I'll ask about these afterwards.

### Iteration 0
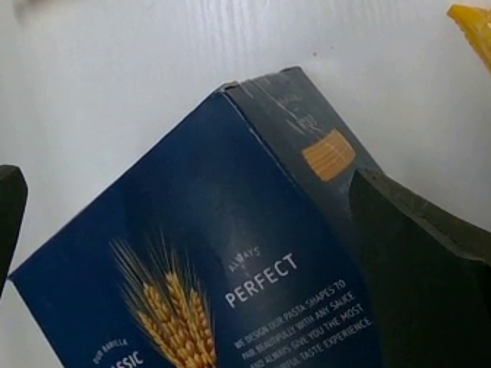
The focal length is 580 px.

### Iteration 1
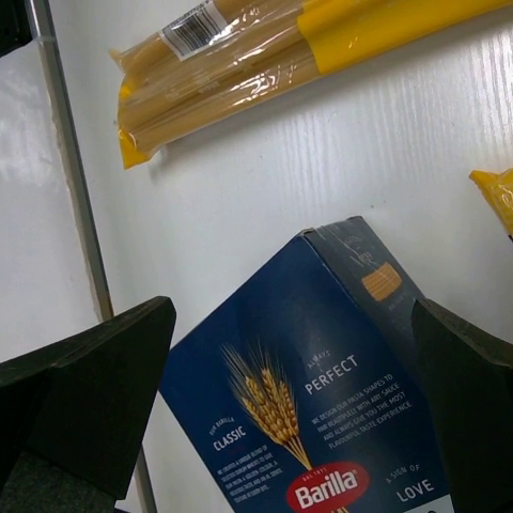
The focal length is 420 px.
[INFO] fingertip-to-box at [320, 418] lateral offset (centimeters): right by 1.1
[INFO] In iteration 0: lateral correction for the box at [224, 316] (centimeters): right by 1.1
